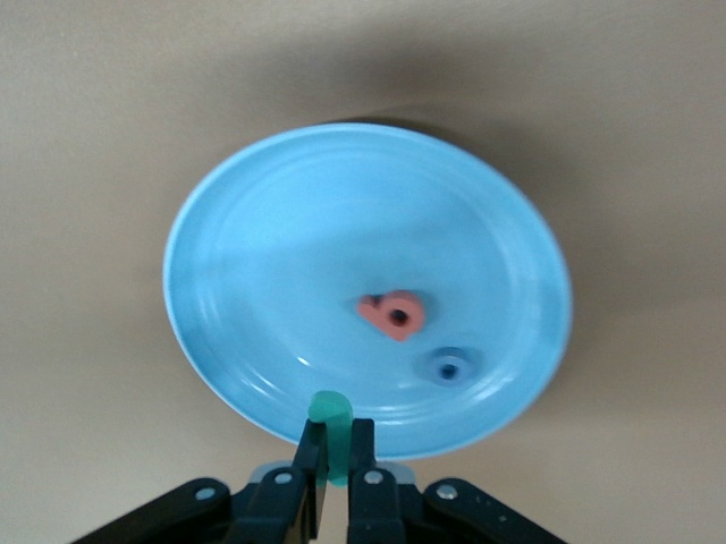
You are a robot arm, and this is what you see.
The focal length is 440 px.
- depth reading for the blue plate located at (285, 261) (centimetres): 22.3
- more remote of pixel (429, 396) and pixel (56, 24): pixel (429, 396)
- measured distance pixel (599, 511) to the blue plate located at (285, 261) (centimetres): 28.1
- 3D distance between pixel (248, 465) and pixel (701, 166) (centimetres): 32.4
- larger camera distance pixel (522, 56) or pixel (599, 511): pixel (599, 511)
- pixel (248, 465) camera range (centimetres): 32.1
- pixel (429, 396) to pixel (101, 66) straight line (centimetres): 23.0
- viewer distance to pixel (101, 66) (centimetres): 18.9
